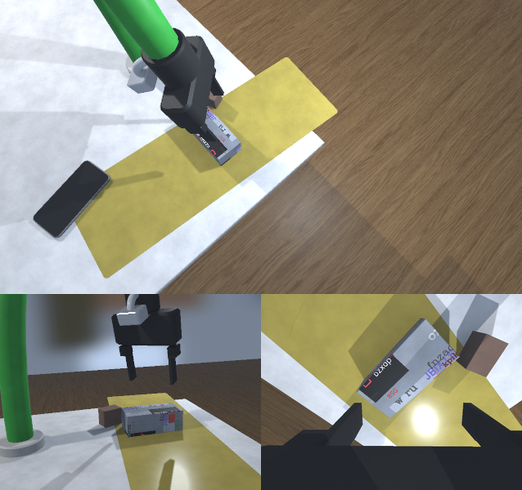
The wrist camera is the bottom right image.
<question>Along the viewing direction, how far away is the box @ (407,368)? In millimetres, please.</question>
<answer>196</answer>
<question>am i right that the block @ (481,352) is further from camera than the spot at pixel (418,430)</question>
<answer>no</answer>
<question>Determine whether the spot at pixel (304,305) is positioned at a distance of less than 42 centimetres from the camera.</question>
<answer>yes</answer>
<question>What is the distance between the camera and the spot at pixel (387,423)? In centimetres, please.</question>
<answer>29.5</answer>
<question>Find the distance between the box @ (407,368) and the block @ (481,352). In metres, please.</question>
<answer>0.093</answer>
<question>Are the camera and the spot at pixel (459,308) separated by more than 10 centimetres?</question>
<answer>yes</answer>
